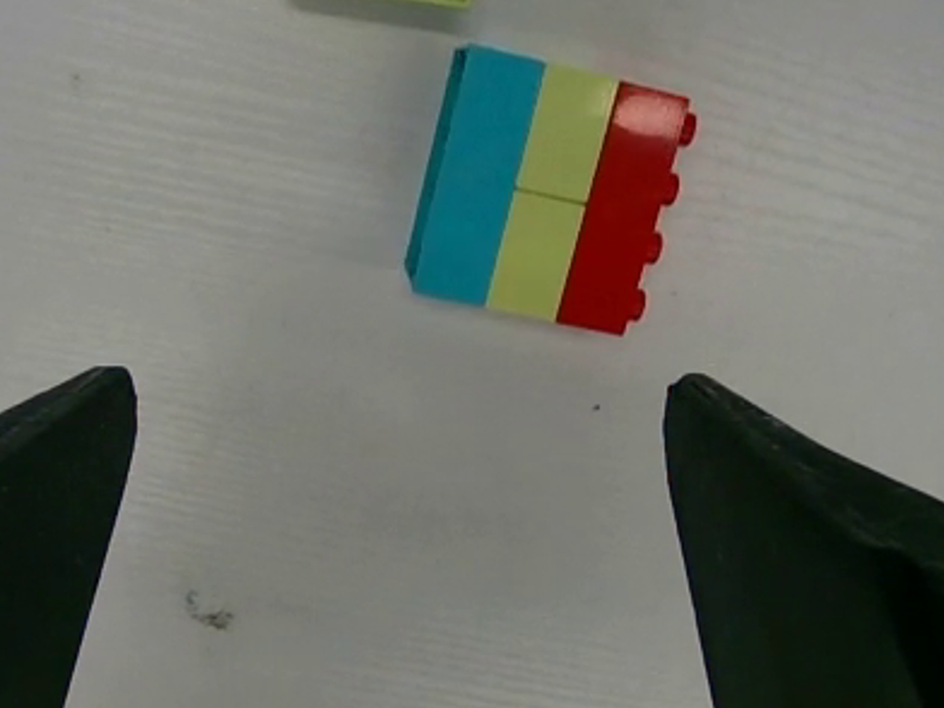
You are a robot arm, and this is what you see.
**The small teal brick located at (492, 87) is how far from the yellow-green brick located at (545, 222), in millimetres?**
36 mm.

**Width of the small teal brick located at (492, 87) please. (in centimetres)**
2.1 cm.

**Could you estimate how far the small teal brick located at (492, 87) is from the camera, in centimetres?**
22.8 cm.

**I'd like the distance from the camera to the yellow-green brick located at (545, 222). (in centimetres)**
23.7 cm.

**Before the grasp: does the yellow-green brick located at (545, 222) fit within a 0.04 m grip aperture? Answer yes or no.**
Yes.

